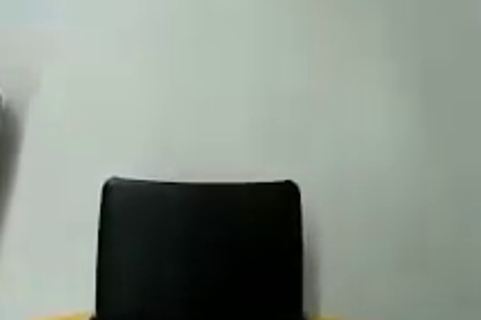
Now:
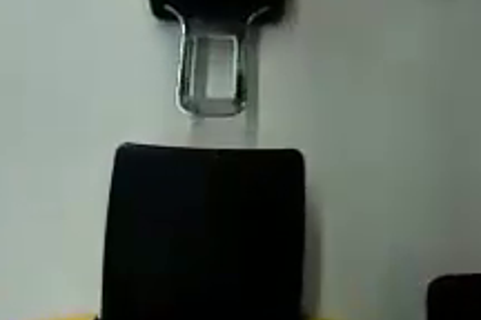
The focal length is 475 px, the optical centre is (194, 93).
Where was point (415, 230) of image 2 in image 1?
[118, 148]
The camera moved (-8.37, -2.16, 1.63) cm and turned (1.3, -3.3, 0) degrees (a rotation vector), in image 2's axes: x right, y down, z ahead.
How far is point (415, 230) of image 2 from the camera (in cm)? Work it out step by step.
In image 1: (118, 148)
Lens distortion: too large to triangulate
Depth ≈ 13.2 cm
